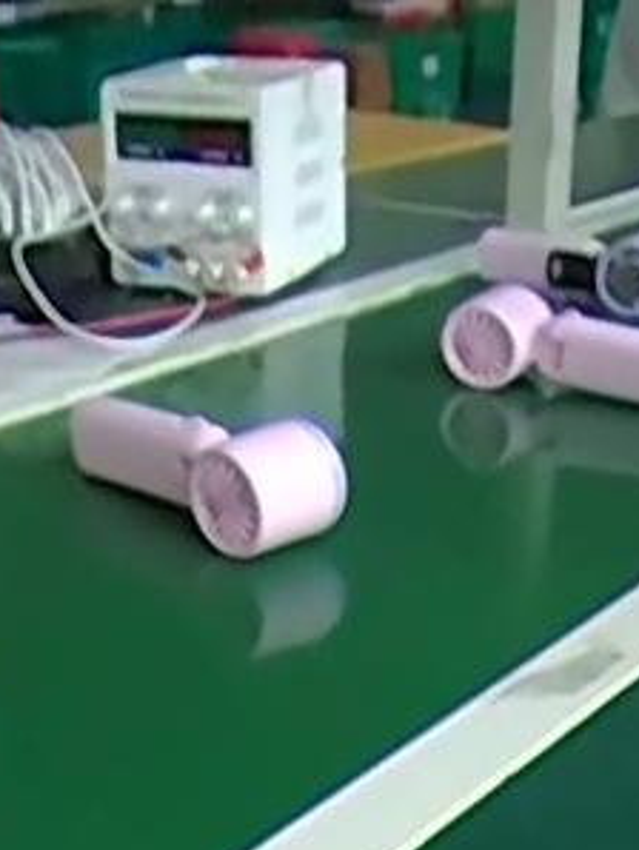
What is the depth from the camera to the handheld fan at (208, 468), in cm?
81.2
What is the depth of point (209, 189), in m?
1.156
